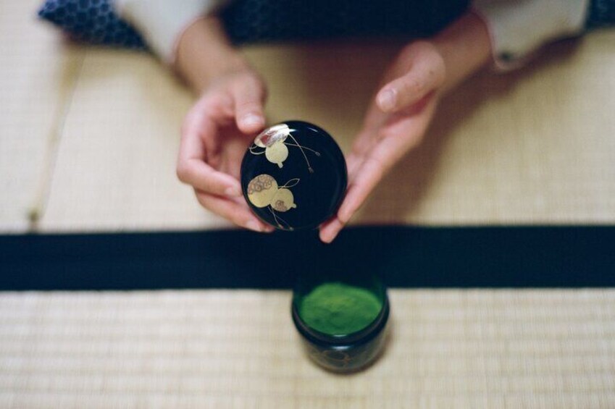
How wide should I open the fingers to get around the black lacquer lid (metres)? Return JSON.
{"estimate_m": 0.069}
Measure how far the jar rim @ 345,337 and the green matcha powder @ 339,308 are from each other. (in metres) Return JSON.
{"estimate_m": 0.036}
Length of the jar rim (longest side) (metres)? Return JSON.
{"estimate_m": 0.059}
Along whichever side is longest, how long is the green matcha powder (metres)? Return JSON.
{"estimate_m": 0.058}
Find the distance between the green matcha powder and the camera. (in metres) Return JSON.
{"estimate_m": 0.595}
